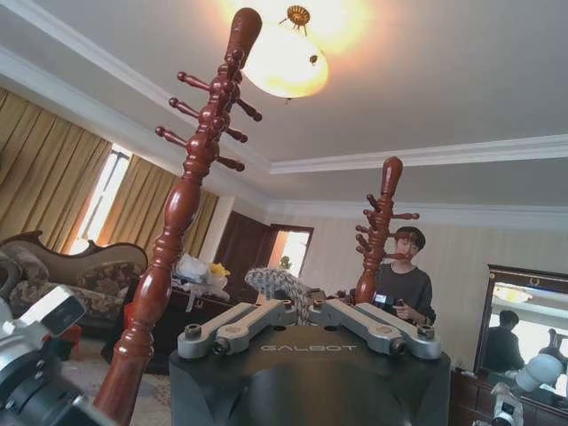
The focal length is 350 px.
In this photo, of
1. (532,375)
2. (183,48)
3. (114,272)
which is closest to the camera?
(532,375)

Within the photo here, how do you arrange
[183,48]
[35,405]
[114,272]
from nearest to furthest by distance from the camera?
1. [35,405]
2. [183,48]
3. [114,272]

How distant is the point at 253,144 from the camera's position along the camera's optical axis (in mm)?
4167

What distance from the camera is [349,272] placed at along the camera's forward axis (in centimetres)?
441.0

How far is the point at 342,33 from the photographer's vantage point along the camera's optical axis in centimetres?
210.9

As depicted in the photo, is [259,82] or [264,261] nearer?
[259,82]

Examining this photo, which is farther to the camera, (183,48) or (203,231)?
(203,231)

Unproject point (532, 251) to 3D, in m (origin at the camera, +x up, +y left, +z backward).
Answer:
(-0.327, -2.302, -3.134)

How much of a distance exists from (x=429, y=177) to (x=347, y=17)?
5.986ft

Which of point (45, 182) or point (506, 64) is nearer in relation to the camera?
point (506, 64)

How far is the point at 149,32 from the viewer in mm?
2722

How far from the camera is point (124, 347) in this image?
798 mm

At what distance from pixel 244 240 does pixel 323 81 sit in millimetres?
3738

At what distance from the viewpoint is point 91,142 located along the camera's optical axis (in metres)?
4.743

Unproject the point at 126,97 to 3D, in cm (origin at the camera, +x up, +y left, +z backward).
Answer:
(127.5, 164.8, -371.4)

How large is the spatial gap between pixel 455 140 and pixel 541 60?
3.230ft

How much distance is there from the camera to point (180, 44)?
275.1cm

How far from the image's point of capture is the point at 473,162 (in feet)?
9.118

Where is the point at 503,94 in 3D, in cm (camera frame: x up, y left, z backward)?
(76.3, -140.7, -216.7)

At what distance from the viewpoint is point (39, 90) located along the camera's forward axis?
12.263 feet

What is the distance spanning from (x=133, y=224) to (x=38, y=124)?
5.756 ft

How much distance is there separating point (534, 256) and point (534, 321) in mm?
592

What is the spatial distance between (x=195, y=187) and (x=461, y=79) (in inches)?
78.71
